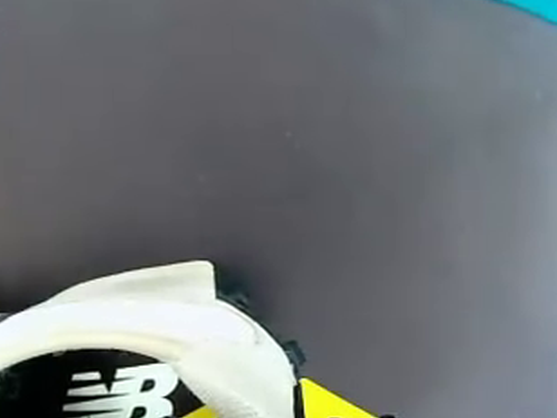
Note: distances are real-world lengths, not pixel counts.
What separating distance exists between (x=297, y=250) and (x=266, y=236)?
0.065ft

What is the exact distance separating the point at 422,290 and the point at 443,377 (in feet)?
0.230

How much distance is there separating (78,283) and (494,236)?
288 mm

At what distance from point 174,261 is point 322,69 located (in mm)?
151

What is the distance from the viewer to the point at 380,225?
234 mm

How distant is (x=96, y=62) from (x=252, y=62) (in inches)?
3.73

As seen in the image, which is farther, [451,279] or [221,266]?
[451,279]

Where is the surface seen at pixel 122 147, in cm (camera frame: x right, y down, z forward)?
(-8.6, -3.5, 19.6)

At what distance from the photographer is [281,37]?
231 mm

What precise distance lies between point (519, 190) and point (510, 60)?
13.1cm

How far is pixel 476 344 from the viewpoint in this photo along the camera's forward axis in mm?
248

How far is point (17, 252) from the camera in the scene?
173 mm

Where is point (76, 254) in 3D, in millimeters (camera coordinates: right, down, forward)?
(-108, 22, 183)

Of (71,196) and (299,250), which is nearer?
(71,196)

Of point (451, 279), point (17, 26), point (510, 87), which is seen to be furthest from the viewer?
point (510, 87)

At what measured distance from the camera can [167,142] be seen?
20.4cm

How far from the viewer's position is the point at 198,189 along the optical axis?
0.674 feet

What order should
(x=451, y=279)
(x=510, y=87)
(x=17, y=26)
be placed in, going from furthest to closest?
(x=510, y=87), (x=451, y=279), (x=17, y=26)

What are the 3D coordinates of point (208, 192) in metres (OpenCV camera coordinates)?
(-0.038, -0.009, 0.207)

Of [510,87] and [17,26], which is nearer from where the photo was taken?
[17,26]

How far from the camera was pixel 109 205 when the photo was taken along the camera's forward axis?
7.52 inches

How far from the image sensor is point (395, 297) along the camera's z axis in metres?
0.231

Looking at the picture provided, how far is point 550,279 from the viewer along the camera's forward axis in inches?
11.08
